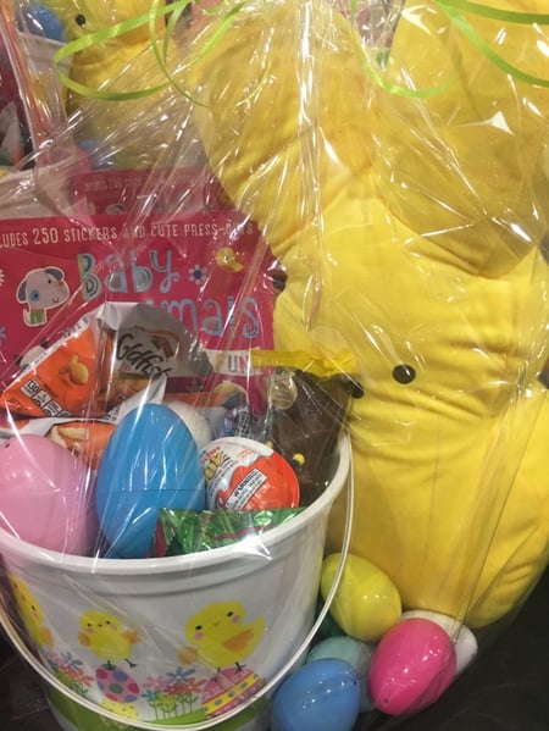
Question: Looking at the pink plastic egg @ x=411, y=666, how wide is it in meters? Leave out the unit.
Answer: 0.044

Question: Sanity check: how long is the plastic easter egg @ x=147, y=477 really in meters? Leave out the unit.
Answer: 0.081

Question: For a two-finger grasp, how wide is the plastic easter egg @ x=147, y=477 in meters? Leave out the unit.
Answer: 0.056

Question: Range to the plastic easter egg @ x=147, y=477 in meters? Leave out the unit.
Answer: 0.585

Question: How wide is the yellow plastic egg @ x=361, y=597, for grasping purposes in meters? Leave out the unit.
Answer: 0.039

